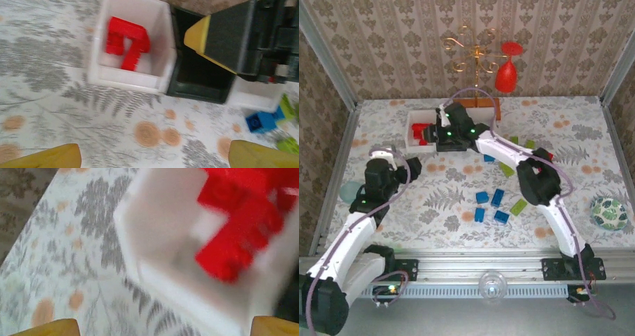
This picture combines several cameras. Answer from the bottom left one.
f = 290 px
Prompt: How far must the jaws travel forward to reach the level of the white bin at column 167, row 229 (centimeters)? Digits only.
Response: 13.7

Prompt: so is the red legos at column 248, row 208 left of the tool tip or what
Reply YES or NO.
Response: NO

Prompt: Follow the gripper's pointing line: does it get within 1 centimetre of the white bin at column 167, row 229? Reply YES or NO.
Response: NO

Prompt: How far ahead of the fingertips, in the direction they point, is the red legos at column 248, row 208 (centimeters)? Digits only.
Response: 11.2

